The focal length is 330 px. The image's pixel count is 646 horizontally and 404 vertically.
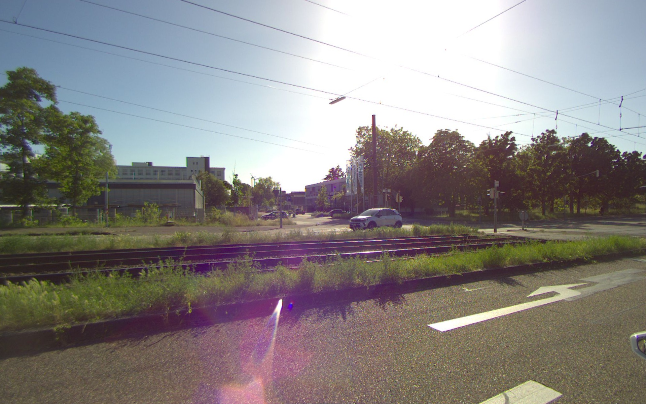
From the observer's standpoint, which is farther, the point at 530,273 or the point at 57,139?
the point at 57,139

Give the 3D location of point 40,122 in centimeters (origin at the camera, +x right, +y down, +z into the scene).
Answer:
(-1925, -532, 2237)

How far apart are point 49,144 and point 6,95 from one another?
371 centimetres

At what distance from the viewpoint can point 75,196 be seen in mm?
23513

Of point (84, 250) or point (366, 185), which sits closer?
point (84, 250)

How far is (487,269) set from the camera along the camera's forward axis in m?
7.31

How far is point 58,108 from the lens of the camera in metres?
23.4

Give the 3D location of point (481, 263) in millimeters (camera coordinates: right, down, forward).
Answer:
(3568, 1300, 7574)

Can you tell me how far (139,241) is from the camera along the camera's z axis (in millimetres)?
11264

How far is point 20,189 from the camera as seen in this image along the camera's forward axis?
69.2ft

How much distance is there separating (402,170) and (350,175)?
10.9m

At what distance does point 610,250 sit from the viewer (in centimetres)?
1066

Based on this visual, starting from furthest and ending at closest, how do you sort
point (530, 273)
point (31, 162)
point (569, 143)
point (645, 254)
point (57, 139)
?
point (569, 143) → point (31, 162) → point (57, 139) → point (645, 254) → point (530, 273)

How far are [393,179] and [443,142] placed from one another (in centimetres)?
1596

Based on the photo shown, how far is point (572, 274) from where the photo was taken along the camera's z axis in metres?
7.40

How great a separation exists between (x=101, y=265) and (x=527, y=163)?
53.1 meters

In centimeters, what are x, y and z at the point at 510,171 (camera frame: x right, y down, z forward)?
(2630, -452, 4699)

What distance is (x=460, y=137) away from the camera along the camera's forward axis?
48.1 meters

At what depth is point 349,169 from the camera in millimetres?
59092

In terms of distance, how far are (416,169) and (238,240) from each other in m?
41.5

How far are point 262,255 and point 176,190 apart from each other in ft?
127

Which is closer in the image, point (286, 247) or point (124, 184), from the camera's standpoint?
point (286, 247)

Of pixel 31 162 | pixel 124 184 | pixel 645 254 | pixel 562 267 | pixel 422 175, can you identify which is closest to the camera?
pixel 562 267
